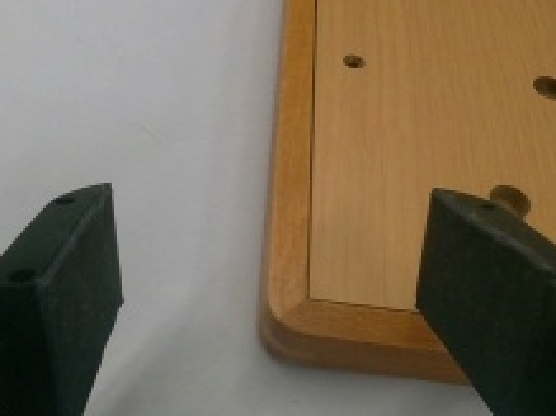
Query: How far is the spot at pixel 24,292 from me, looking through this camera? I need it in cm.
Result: Around 6.8 centimeters.
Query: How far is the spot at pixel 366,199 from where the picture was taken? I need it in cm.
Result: Approximately 13.7 centimeters.
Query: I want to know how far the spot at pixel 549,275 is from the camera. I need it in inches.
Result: I'd estimate 2.9 inches.
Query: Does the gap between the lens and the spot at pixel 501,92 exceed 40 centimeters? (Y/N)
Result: N
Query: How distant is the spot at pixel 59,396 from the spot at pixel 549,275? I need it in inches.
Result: 2.7 inches or so.
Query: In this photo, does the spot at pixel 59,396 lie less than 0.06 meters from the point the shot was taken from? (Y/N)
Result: N
